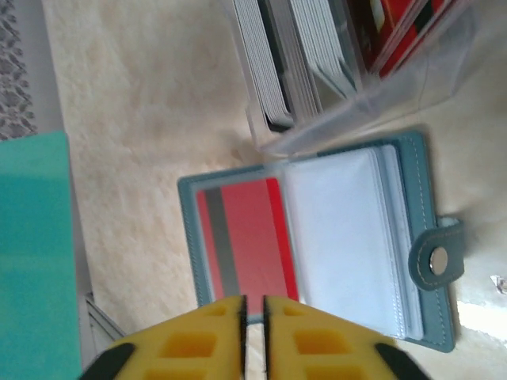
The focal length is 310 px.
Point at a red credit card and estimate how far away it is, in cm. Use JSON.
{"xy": [242, 215], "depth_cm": 20.1}
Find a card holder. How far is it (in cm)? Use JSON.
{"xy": [433, 237], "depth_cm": 10.4}
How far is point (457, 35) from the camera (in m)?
0.125
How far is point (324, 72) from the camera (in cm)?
9.9
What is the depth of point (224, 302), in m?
0.084
